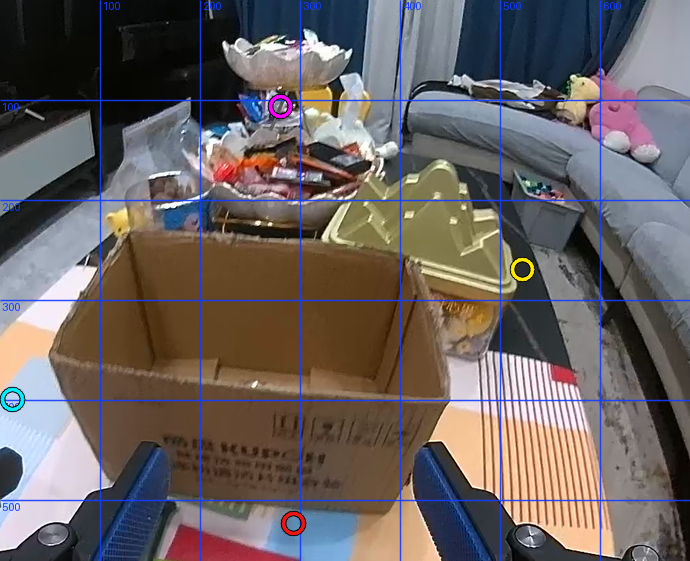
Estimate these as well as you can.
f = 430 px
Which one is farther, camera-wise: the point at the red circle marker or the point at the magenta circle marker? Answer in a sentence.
The point at the magenta circle marker is farther.
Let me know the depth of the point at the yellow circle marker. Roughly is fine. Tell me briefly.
About 67 cm.
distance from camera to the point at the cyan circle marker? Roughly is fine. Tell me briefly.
Roughly 33 cm from the viewpoint.
